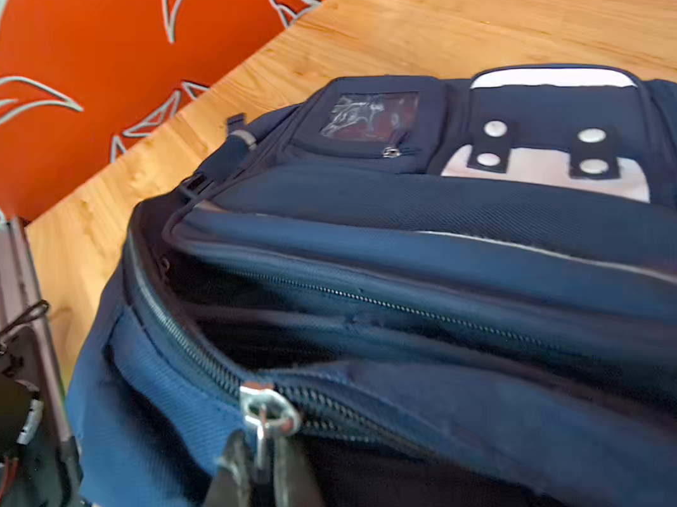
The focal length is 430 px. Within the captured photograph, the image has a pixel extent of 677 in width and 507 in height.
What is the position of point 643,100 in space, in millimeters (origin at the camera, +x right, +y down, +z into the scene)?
(211, -103, 335)

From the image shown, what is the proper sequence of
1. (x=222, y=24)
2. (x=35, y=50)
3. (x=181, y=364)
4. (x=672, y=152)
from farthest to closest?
(x=222, y=24)
(x=35, y=50)
(x=672, y=152)
(x=181, y=364)

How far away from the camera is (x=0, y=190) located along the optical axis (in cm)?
52.9

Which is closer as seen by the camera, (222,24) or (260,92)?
(260,92)

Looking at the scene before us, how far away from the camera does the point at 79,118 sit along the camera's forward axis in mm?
551

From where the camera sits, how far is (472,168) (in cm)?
30.3

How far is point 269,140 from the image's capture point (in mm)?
348

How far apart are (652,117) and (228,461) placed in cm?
35.8

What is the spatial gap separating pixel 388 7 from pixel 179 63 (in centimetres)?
32.3

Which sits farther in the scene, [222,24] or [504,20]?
[222,24]

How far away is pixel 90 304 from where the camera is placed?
0.434 m

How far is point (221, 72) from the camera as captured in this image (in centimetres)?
66.5

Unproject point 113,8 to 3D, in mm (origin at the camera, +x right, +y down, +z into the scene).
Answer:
(-306, -313, 508)

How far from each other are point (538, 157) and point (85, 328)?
43.8 centimetres

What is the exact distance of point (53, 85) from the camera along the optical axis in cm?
50.6

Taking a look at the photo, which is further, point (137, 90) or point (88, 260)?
point (137, 90)

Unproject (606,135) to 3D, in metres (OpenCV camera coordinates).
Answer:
(0.179, -0.078, 0.322)

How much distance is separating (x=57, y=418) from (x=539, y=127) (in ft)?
1.537

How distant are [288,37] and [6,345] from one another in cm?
54.6

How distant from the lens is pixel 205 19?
59.8 centimetres

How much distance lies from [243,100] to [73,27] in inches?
9.57

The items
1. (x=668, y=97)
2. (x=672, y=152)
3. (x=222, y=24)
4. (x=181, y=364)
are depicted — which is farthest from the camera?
(x=222, y=24)

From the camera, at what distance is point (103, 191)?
0.538 m
